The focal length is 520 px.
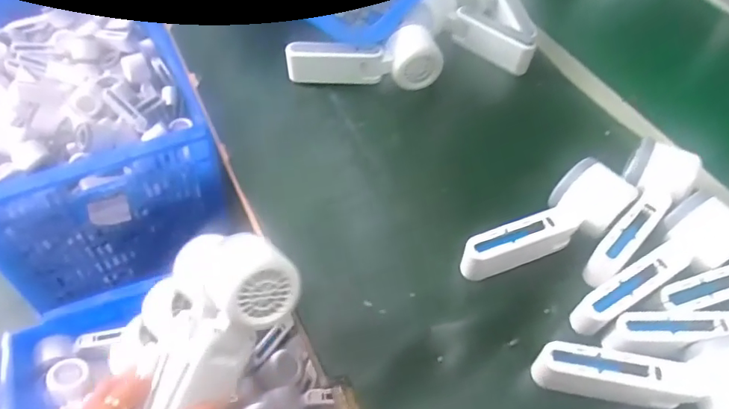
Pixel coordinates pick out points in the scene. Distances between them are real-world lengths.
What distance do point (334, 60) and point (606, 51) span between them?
111.2 centimetres

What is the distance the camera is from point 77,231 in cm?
99.9

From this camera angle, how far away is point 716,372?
14.32 inches

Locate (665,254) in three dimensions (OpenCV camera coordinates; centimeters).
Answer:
(23.9, 4.0, 41.3)

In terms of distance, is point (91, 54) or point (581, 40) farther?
point (581, 40)

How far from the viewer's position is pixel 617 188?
452mm

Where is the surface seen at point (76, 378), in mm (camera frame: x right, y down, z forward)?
(-407, 247, 735)

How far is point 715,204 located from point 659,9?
0.988m

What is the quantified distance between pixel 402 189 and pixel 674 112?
1.142 m

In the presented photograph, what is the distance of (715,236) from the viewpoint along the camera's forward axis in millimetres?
417

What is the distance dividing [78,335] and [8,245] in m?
0.299

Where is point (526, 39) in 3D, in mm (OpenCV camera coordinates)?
(182, -186, 585)

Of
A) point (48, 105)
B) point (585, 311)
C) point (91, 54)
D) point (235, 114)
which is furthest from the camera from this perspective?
point (91, 54)

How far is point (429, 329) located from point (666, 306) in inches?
7.13

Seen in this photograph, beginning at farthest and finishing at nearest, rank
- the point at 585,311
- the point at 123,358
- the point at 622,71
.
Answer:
the point at 622,71
the point at 123,358
the point at 585,311

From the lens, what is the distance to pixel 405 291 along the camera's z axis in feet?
1.398

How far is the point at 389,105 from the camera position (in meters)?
0.559

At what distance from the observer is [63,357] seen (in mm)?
757

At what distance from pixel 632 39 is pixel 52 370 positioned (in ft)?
4.638

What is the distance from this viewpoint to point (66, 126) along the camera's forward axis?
101.4 centimetres

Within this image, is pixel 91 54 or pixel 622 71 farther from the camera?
pixel 622 71

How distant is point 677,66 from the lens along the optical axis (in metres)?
1.255

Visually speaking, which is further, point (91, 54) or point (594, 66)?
point (594, 66)
